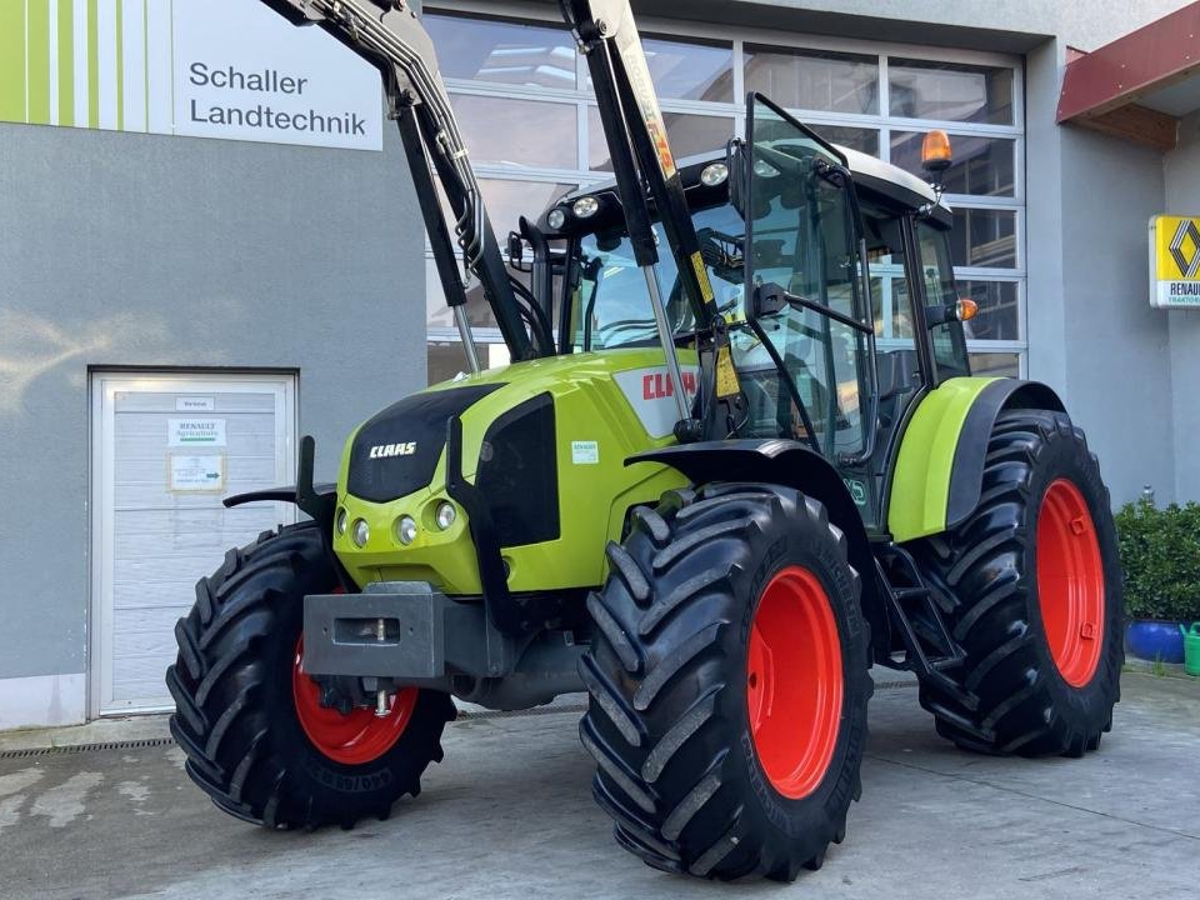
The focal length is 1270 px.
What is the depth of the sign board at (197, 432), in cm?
771.9
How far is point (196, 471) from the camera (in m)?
7.73
